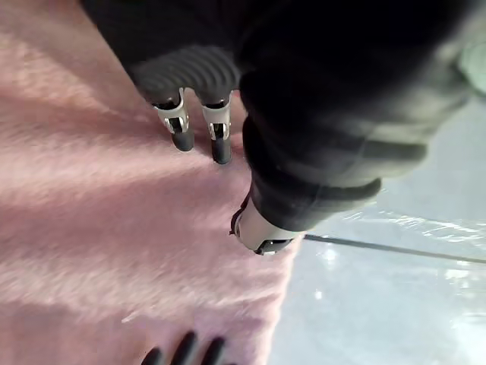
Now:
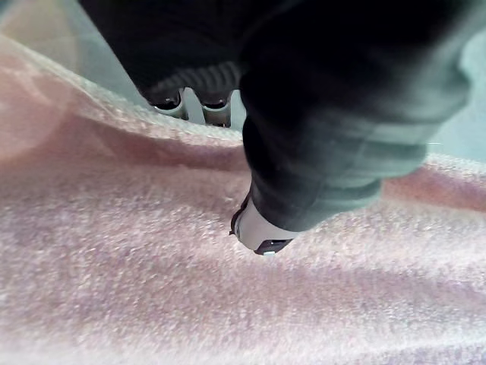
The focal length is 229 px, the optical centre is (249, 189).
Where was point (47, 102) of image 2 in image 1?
out of view
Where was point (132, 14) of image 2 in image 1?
on the gripper
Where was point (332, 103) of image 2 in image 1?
on the gripper
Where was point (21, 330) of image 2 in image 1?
out of view
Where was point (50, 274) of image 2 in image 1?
out of view
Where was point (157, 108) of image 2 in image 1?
on the gripper
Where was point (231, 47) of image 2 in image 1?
on the gripper
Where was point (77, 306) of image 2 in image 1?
out of view
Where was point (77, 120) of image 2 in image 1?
out of view
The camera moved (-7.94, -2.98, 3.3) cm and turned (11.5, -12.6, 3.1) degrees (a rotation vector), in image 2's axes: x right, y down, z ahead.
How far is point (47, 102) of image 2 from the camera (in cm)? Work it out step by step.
Same point in image 1: out of view, so can't triangulate
Depth by eye ≈ 16.1 cm
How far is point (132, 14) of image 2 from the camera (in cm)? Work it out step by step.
Same point in image 1: it moves with the camera, so can't triangulate
Depth by eye ≈ 6.3 cm
